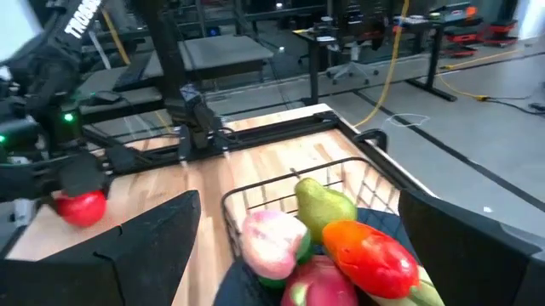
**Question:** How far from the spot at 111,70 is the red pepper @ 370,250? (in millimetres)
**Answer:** 1486

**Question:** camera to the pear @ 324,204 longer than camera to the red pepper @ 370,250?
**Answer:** Yes

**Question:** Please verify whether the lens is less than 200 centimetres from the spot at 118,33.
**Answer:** No

